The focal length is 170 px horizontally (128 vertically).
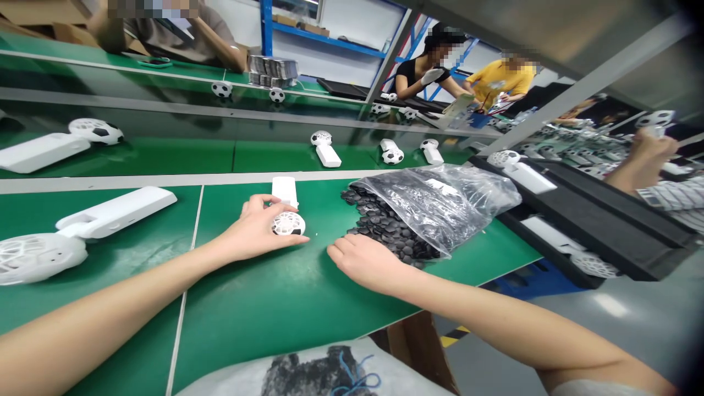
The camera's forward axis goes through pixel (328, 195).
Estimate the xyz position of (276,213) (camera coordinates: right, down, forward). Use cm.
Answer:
(-7.5, 3.4, 24.6)

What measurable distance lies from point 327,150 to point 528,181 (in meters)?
0.522

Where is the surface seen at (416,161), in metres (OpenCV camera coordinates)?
(0.358, -0.184, 0.698)

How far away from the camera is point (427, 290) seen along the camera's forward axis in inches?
7.61

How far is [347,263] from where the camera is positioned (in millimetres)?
214

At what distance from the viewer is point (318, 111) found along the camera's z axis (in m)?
1.131

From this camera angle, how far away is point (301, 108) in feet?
3.598

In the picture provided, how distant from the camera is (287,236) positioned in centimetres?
23.5

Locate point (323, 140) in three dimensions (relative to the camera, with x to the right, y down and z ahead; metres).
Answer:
(-0.016, -0.214, 0.503)

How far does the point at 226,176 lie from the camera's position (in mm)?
367

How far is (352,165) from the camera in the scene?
140.1cm

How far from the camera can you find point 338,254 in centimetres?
23.4

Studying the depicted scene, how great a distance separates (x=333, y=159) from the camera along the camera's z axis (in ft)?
1.504

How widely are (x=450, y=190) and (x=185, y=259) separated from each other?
49.5cm

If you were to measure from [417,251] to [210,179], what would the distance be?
0.441 m
